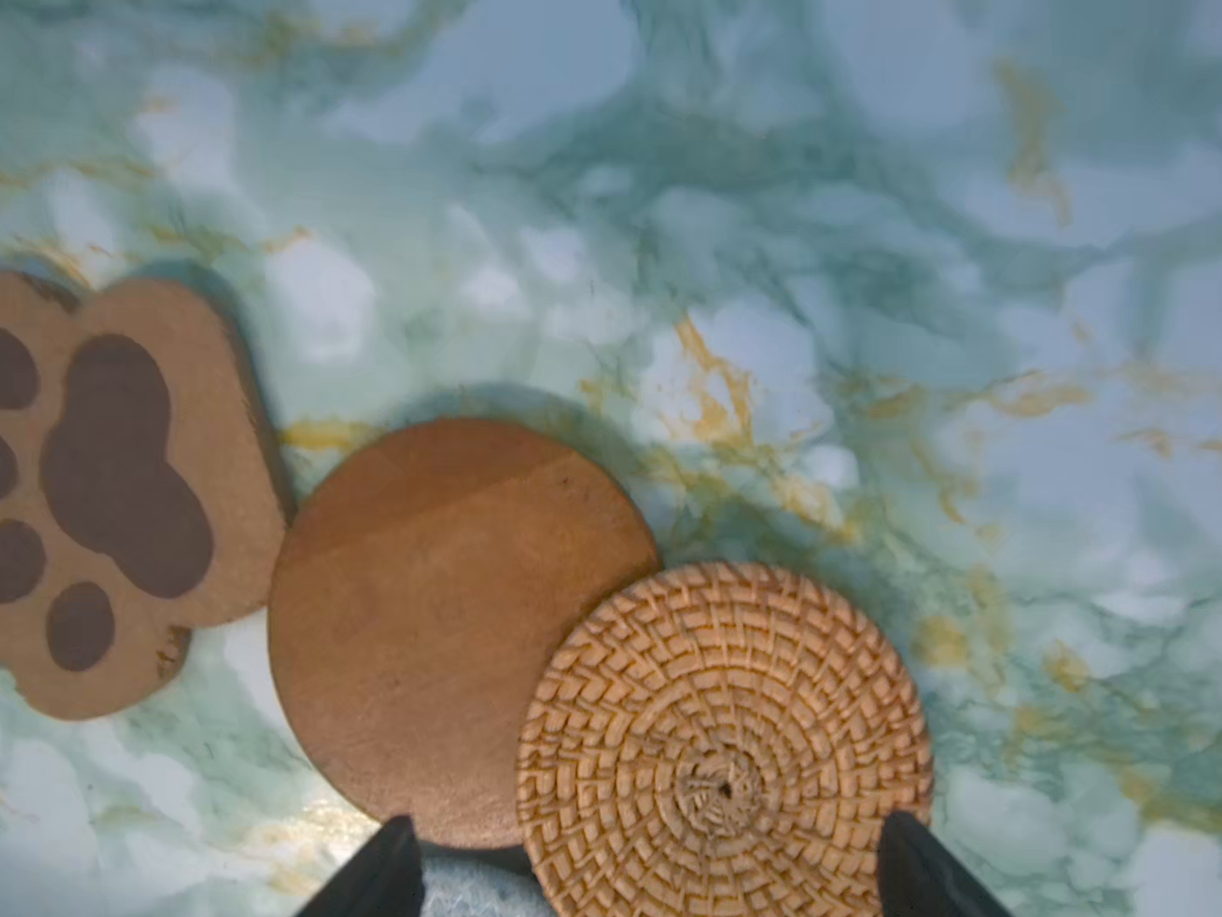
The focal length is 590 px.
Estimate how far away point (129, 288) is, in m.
0.161
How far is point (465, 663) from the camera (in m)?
0.160
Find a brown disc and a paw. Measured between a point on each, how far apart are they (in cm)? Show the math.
Brown disc: at (464, 537), depth ≈ 15.7 cm
Paw: at (61, 475), depth ≈ 16.6 cm
Offset in the image plane ≈ 11.8 cm
Depth offset = 16.6 − 15.7 = 0.9 cm
Straight-line distance = √(offset in the image plane² + depth offset²) = √(11.8² + 0.9²) = 11.8 cm
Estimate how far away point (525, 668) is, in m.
0.160
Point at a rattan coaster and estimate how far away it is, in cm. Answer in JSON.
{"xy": [726, 734], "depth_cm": 15.5}
